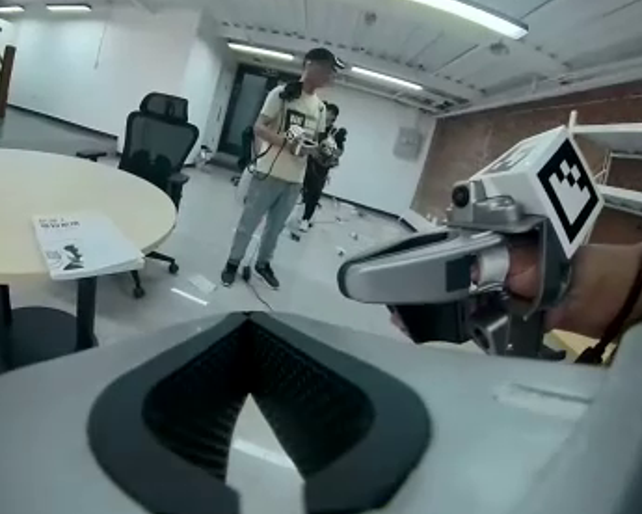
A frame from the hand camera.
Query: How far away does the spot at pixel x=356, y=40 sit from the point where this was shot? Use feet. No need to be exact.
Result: ~11 ft
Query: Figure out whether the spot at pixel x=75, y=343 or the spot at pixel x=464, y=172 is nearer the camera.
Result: the spot at pixel x=75, y=343
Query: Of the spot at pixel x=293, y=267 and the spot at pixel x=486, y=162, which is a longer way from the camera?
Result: the spot at pixel x=486, y=162
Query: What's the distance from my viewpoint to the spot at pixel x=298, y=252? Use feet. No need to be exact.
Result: ~10 ft
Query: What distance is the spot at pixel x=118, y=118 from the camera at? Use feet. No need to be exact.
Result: ~11 ft
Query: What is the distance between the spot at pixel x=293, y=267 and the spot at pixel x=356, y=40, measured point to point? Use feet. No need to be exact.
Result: ~12 ft
